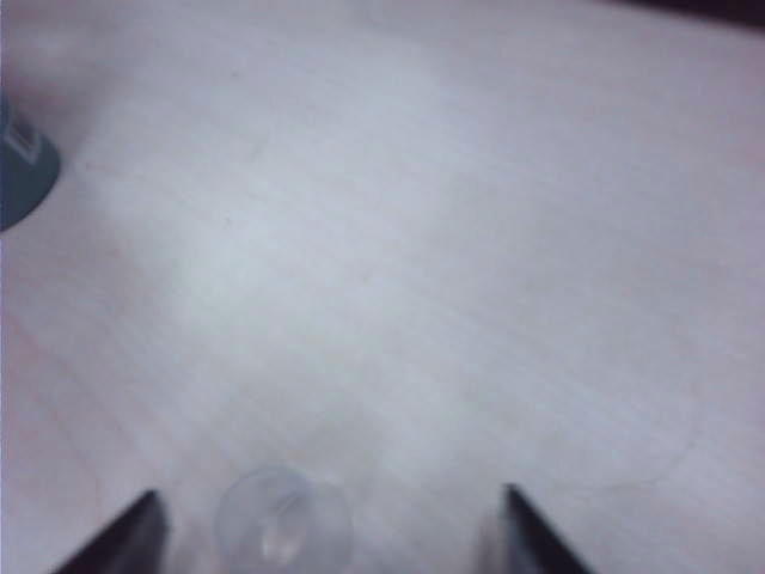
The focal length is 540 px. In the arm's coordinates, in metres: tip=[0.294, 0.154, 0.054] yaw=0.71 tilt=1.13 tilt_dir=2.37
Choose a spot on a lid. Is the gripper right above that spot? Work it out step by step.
Lid: pixel (283, 531)
Spot straight below the gripper: (373, 526)
Error right in the picture ≈ -0.021 m
Error up in the picture ≈ -0.001 m
Picture right, in the arm's axes = (cos(yaw), sin(yaw)) = (cos(0.71), sin(0.71)) = (0.758, 0.652)
Picture up, in the arm's axes = (-sin(yaw), cos(yaw)) = (-0.652, 0.758)
Move = error right · picture right + error up · picture up = -0.021 · (0.758, 0.652) + (-0.001) · (-0.652, 0.758) = (-0.015, -0.014) m
New position = tip + move = (0.294, 0.154) + (-0.015, -0.014) = (0.279, 0.140) m
Length of the move = √((-0.015)² + (-0.014)²) = 0.021 m
Lined up (within 0.02 m)? 0.021 ≥ 0.02, so no
